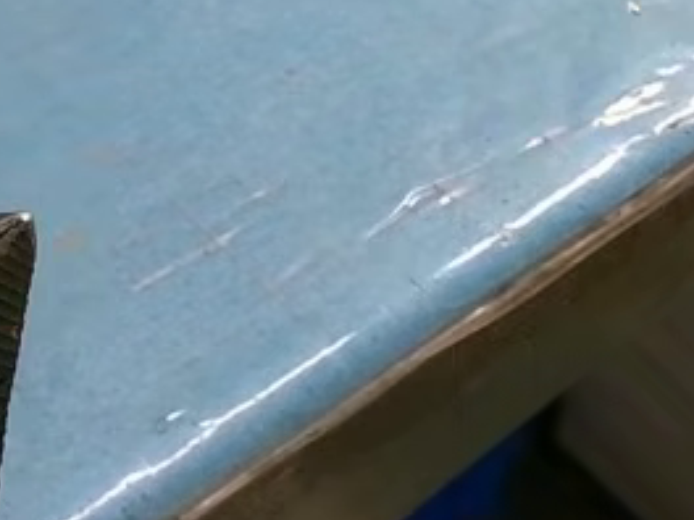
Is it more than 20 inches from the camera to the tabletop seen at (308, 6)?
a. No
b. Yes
a

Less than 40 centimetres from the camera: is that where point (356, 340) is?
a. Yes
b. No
a

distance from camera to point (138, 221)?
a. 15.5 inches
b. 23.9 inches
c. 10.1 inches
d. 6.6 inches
c

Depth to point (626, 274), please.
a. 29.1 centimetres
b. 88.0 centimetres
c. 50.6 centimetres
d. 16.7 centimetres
a

